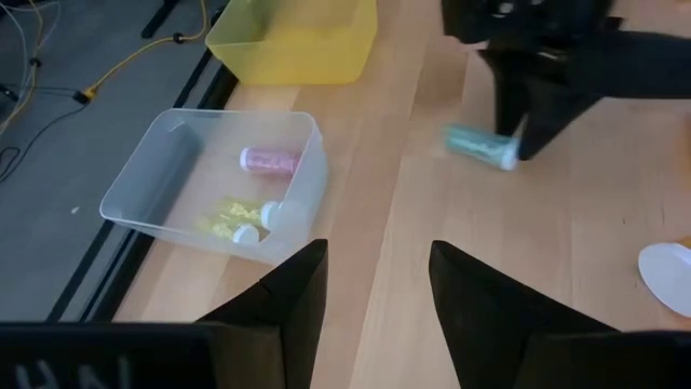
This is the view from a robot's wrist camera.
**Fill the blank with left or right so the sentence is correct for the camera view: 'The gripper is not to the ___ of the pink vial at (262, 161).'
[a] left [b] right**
[a] left

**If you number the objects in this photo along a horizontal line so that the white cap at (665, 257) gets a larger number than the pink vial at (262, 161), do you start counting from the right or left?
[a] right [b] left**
[b] left

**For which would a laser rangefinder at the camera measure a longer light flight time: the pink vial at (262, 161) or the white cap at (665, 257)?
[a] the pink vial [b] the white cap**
[a] the pink vial

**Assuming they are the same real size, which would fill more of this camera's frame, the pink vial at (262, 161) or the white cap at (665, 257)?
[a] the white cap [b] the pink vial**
[a] the white cap

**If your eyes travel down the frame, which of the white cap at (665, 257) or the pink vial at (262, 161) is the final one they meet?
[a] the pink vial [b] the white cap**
[b] the white cap

